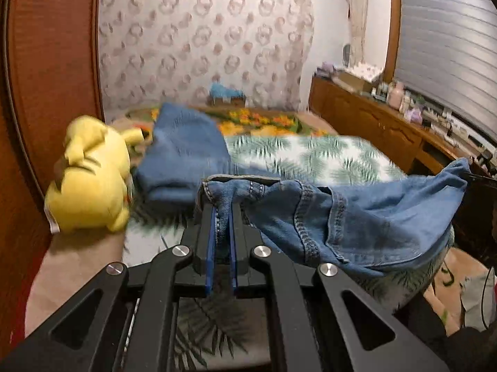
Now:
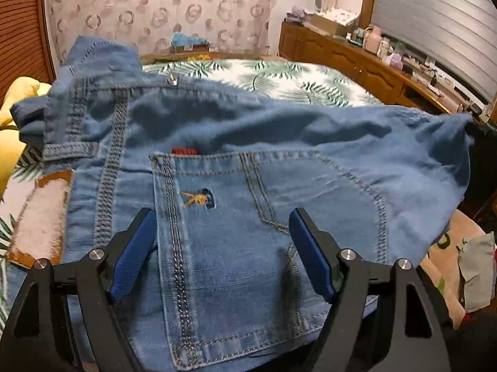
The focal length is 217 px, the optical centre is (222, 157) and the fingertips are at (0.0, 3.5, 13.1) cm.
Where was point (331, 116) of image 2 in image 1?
[368, 196]
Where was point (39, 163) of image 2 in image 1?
[158, 221]
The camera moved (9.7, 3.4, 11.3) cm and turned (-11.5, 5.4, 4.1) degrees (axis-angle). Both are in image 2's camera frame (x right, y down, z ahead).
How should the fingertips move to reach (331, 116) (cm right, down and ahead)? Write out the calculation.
In image 1: (368, 196)
Lens distortion: too large to triangulate
Depth by eye ≈ 20.1 cm
Right of the camera ≈ 11.3 cm
Down from the camera ≈ -4.3 cm
From the fingertips = (right, down, depth) - fingertips = (11.3, -4.3, 20.1) - (0.0, 3.5, 13.1) = (11.3, -7.8, 7.0) cm
Is that point where the fingertips would close? no
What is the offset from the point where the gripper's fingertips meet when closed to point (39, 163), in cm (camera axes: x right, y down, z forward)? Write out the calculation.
In image 1: (158, 221)
Lens distortion: too large to triangulate
Depth by eye ≈ 17.3 cm
Right of the camera ≈ -20.1 cm
Down from the camera ≈ 0.6 cm
From the fingertips = (right, down, depth) - fingertips = (-20.1, 0.6, 17.3) - (0.0, 3.5, 13.1) = (-20.1, -2.9, 4.2) cm
Is that point where the fingertips would close? no
